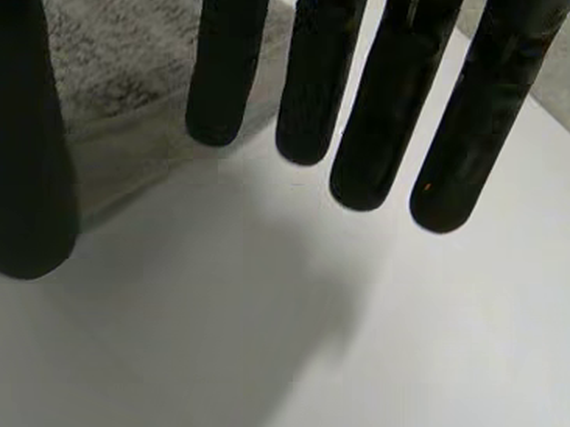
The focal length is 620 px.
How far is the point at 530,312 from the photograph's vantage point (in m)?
0.267

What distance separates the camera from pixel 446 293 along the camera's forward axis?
0.234m

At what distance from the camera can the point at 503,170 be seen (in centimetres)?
38.5

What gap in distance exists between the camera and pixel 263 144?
0.757 ft

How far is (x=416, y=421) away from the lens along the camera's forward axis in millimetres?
177

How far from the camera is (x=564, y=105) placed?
0.588m

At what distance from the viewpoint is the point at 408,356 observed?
19.5 cm

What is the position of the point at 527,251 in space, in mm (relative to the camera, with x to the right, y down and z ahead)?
(120, 19, 313)

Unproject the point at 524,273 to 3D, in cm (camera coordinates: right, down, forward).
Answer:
(11.0, 2.8, 29.1)

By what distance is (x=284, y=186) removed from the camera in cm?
21.8

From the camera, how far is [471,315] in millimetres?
234
